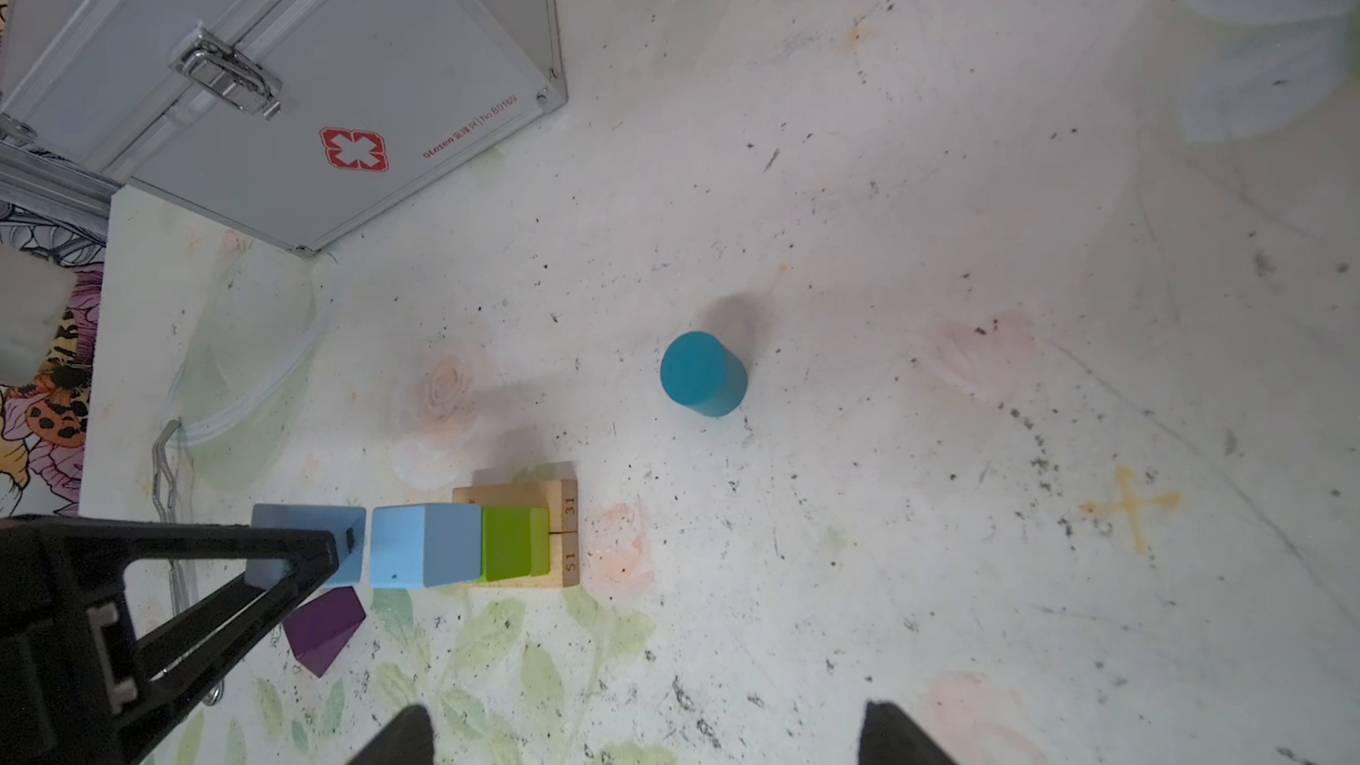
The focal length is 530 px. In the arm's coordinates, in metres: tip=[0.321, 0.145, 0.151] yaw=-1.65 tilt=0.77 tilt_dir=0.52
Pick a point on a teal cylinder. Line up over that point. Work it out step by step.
Teal cylinder: pixel (701, 374)
Spot straight below the gripper: (805, 610)
Offset right in the picture ≈ -0.031 m
Offset up in the picture ≈ 0.090 m
Picture right, in the arm's axes = (cos(yaw), sin(yaw)) = (cos(-1.65), sin(-1.65)) = (-0.079, -0.997)
Picture up, in the arm's axes = (-sin(yaw), cos(yaw)) = (0.997, -0.079)
Move = offset right · picture right + offset up · picture up = -0.031 · (-0.079, -0.997) + 0.090 · (0.997, -0.079) = (0.092, 0.024) m
New position = tip + move = (0.321, 0.145) + (0.092, 0.024) = (0.413, 0.169) m
Distance to move = √(0.092² + 0.024²) = 0.095 m
Lined up already (within 0.02 m)? 0.095 ≥ 0.02, so no
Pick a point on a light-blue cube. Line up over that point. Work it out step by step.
Light-blue cube: pixel (414, 546)
Spot straight below the gripper: (805, 610)
Offset right in the picture ≈ -0.122 m
Offset up in the picture ≈ 0.025 m
Picture right, in the arm's axes = (cos(yaw), sin(yaw)) = (cos(-1.65), sin(-1.65)) = (-0.079, -0.997)
Picture up, in the arm's axes = (-sin(yaw), cos(yaw)) = (0.997, -0.079)
Move = offset right · picture right + offset up · picture up = -0.122 · (-0.079, -0.997) + 0.025 · (0.997, -0.079) = (0.035, 0.120) m
New position = tip + move = (0.321, 0.145) + (0.035, 0.120) = (0.356, 0.265) m
Distance to move = √(0.035² + 0.120²) = 0.125 m
Lined up already (within 0.02 m)? 0.125 ≥ 0.02, so no
